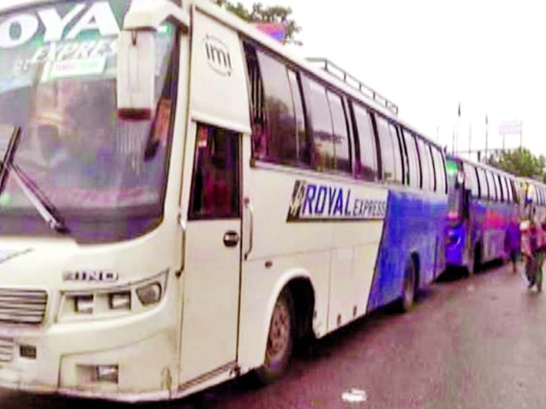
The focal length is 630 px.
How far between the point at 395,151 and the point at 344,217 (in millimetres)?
2774

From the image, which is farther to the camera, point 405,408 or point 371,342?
point 371,342

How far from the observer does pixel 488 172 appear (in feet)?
66.7

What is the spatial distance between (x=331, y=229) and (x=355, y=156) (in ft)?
3.99

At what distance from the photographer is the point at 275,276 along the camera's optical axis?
5371 millimetres

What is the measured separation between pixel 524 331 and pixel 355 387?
4.14m

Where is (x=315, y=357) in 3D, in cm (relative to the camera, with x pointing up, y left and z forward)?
(-174, -48, 717)

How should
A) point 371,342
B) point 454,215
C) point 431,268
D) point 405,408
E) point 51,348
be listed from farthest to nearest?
point 454,215
point 431,268
point 371,342
point 405,408
point 51,348

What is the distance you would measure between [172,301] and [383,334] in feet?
17.3

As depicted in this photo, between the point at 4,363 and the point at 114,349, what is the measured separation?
696mm

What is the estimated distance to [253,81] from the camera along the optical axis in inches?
202

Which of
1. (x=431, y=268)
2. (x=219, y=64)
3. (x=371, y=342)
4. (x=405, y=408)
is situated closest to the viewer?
(x=219, y=64)

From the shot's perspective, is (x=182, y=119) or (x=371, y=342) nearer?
(x=182, y=119)

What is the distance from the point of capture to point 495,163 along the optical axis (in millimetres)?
68913

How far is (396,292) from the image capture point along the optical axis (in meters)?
9.72

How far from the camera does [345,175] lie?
718 centimetres

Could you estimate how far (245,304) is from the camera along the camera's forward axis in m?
4.87

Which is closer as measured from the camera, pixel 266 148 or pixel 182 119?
pixel 182 119

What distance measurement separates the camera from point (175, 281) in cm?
397

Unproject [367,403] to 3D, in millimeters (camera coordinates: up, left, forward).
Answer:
(-1756, -834, 5538)

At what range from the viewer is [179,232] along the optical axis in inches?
158

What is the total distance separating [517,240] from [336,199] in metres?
15.6

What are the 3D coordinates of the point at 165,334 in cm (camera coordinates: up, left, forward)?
(-80, 67, 390)
